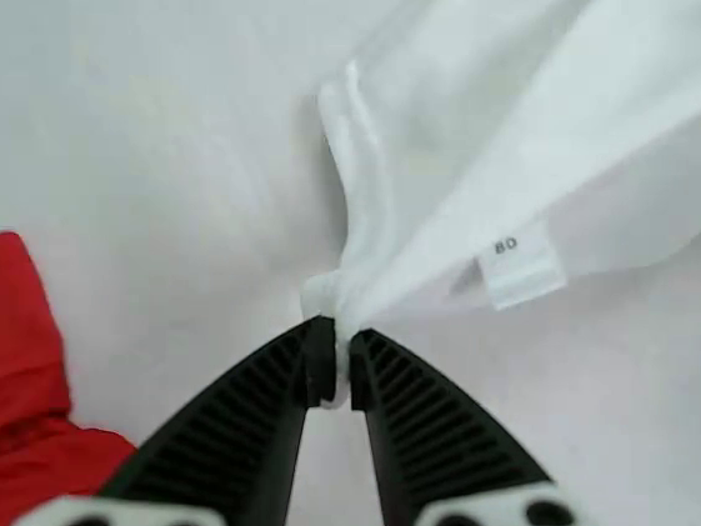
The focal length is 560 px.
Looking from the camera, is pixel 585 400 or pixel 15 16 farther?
pixel 15 16

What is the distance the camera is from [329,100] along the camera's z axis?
0.246m

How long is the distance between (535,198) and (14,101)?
0.983 ft

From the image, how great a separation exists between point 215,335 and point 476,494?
0.219 metres

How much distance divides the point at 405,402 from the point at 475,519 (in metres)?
0.031

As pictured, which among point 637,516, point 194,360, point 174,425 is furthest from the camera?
point 194,360

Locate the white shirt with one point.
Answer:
[569, 105]

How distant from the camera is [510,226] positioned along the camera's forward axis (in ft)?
0.510

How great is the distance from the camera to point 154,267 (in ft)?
0.960

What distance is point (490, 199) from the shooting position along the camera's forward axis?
15.4 cm

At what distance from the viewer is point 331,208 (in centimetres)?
25.7

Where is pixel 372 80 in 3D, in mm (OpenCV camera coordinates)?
(10, -77, 237)

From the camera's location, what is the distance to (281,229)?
10.50 inches

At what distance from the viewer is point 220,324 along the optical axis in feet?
0.921

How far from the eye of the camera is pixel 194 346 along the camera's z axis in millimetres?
287

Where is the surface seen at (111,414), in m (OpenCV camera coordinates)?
(-0.126, 0.080, 0.306)

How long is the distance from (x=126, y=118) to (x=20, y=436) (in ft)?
0.568

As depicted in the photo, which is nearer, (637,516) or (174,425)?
(174,425)
